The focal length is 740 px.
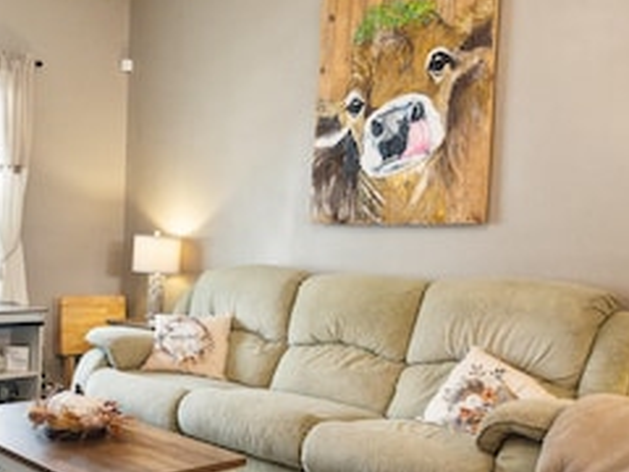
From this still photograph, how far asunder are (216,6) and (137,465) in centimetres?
334

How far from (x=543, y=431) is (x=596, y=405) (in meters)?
0.18

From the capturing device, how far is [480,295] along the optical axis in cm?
337

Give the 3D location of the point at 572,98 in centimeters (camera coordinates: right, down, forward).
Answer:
(103, -56, 347)

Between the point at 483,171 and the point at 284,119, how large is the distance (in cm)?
124

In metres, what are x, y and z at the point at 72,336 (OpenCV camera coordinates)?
(-1.62, 0.67, 4.67)

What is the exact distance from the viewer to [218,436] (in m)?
3.06

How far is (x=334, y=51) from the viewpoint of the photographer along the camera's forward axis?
4.13 m

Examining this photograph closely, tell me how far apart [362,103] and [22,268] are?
7.49ft

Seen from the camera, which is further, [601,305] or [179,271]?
[179,271]

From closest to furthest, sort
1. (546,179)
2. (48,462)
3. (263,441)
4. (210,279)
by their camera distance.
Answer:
1. (48,462)
2. (263,441)
3. (546,179)
4. (210,279)

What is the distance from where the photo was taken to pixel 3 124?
14.2ft

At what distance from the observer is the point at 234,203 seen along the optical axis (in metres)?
4.59

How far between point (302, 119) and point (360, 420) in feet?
6.30

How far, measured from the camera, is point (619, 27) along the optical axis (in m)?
3.37

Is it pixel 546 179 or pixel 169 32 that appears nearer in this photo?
pixel 546 179

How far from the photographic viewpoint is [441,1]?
12.4 feet

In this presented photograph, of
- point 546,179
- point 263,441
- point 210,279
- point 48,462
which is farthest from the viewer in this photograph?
point 210,279

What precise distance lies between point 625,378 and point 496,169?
1122mm

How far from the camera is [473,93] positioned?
367cm

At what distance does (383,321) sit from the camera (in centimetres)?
360

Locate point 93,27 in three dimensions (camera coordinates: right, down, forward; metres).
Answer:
(-1.55, -1.44, 4.98)

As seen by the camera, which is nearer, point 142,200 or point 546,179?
point 546,179
